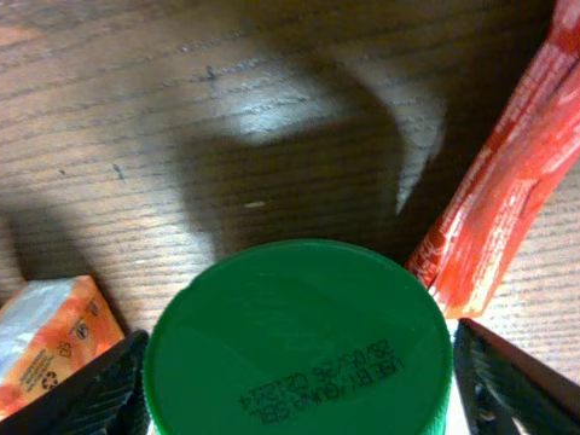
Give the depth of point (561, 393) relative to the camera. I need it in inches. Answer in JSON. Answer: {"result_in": 2.4}
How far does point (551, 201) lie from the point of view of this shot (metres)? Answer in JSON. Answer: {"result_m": 0.102}
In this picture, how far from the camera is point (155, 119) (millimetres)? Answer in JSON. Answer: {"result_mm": 98}
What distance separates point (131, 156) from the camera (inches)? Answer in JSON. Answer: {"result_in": 4.1}
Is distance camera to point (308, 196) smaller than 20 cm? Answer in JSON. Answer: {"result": true}
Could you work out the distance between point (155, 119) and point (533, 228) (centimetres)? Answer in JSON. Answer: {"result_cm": 10.5}
